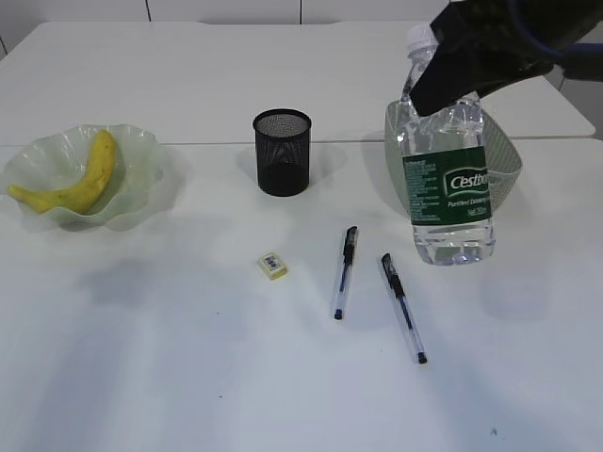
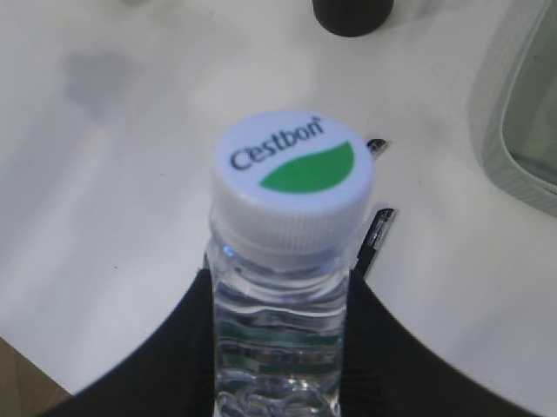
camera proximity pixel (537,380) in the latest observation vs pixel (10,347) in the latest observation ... pixel (537,380) in the latest observation
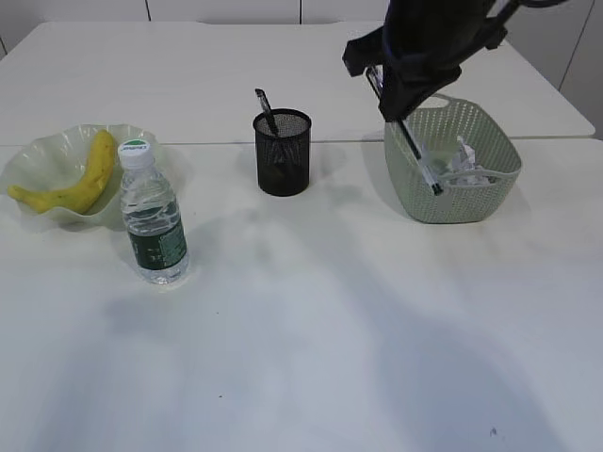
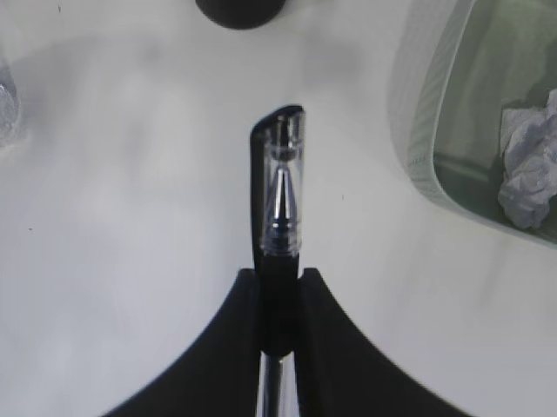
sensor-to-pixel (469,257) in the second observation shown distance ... 362 mm
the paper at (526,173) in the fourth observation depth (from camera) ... 298 mm
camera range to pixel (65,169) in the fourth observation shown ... 340 mm
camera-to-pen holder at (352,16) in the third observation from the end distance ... 389 mm
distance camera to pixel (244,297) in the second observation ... 100 mm
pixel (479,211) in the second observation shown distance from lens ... 368 mm
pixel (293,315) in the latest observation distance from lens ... 108 mm
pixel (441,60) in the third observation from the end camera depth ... 402 mm
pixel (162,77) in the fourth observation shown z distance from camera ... 341 mm
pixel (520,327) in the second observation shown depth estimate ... 344 mm
